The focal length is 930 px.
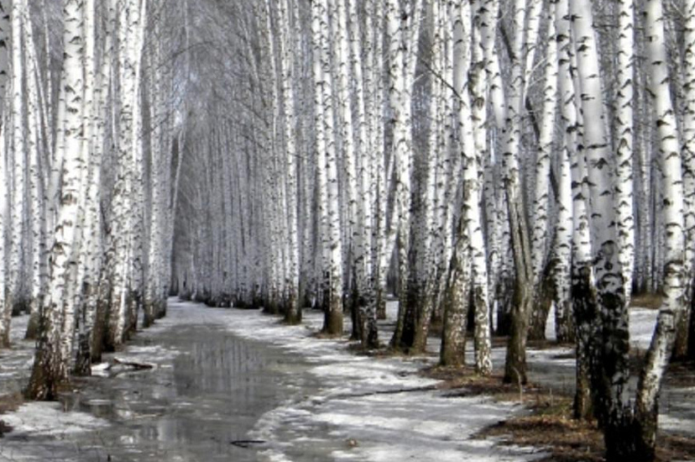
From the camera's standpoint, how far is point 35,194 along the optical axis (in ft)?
74.4

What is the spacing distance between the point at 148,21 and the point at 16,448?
1854 cm

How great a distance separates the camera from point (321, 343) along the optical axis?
65.0ft

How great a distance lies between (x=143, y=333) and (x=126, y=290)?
15.8ft

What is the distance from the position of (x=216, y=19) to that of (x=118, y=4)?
823 inches

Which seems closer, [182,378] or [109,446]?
[109,446]

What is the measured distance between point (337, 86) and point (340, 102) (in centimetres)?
46

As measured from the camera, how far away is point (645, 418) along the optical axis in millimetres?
6537

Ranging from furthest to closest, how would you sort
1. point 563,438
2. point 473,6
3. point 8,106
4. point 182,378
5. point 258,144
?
point 258,144
point 8,106
point 182,378
point 473,6
point 563,438

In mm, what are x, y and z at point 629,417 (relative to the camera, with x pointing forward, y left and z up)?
(6546, -1963, -1297)

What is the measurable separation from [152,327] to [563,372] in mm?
19857

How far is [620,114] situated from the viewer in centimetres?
736

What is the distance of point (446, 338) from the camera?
13124mm

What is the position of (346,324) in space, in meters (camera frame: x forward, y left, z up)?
(26.10, 0.04, -2.62)

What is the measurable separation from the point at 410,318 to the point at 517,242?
5.41 meters

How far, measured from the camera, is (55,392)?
11617 millimetres

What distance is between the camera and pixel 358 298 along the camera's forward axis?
17619 mm

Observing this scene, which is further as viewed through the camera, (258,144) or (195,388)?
(258,144)

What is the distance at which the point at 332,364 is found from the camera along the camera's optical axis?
1552 centimetres

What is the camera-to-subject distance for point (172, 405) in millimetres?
11474

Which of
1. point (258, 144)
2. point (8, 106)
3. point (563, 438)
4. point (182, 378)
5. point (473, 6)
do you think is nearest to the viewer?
point (563, 438)

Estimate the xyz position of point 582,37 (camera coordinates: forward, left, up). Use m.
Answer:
(6.85, -1.73, 1.43)

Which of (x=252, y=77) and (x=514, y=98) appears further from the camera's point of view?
(x=252, y=77)
